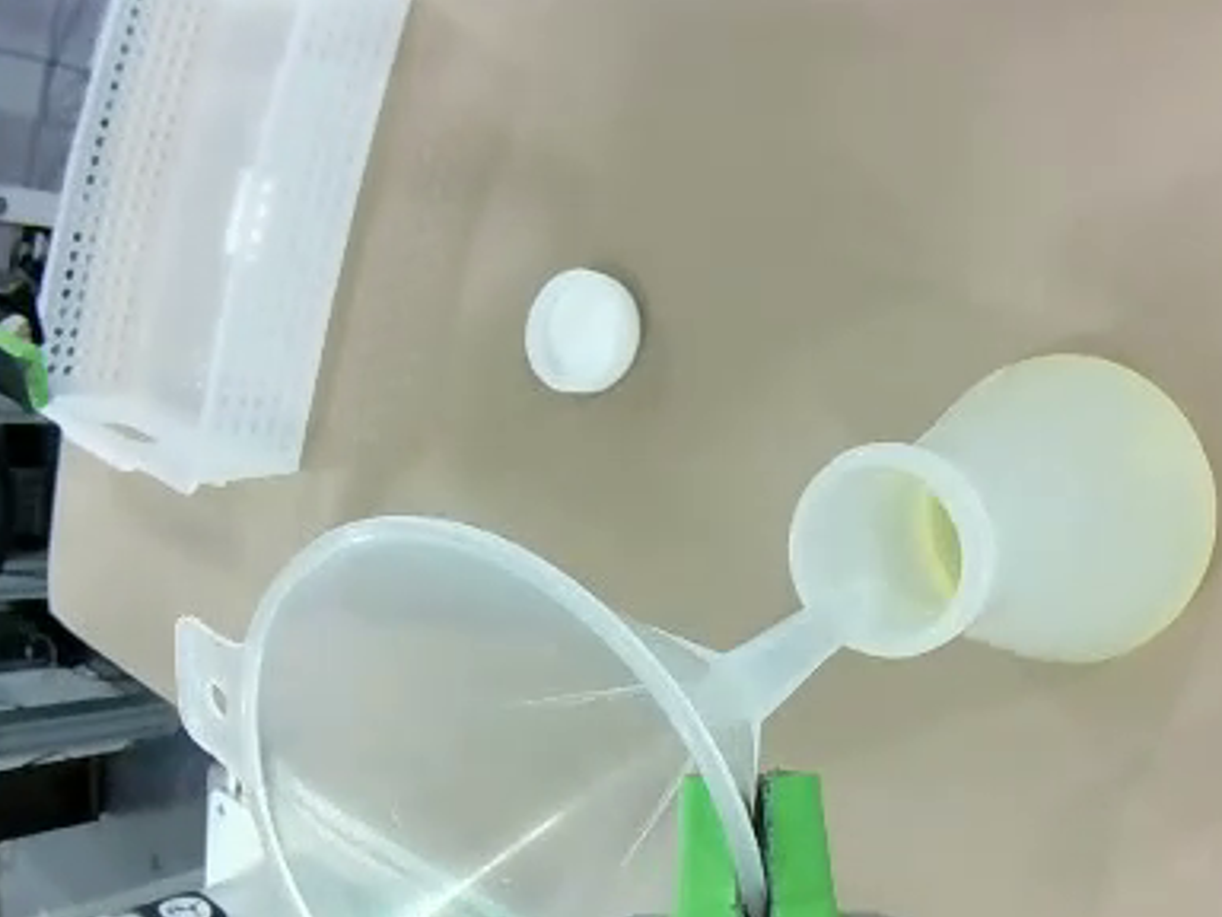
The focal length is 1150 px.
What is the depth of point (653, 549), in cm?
48.2
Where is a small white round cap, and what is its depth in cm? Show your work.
Pixel: (587, 332)
Opposite edges: (583, 269), (583, 393)
Span in pixels = 393 - 269 = 124 px
Physical span ≈ 5.4 cm
Depth = focal length × physical span / span in pixels = 1150 × 5.4 / 124 = 50.1 cm
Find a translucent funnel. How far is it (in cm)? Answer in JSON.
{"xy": [459, 717], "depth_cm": 17.5}
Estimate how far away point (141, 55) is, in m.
0.605
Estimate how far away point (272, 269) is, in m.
0.536
